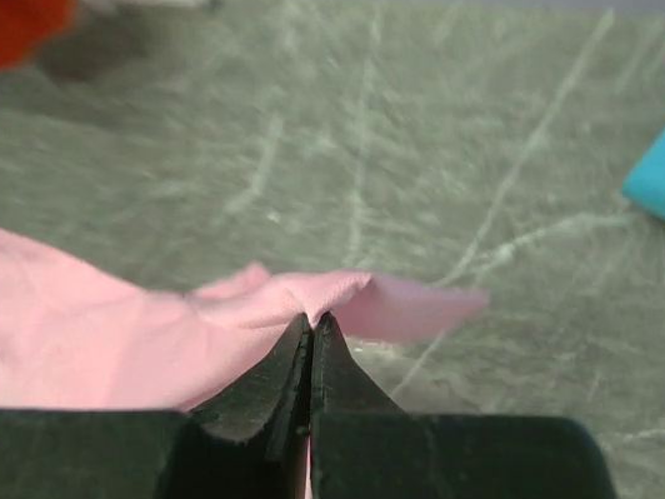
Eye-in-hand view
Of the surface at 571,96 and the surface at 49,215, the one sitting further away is the surface at 49,215.
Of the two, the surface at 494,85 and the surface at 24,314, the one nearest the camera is the surface at 24,314.
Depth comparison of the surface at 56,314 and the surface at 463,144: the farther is the surface at 463,144.
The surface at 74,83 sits 26.2 inches from the camera.
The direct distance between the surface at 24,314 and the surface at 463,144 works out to 15.7 inches.
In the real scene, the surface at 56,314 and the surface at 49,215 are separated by 14.2 inches, point to point.
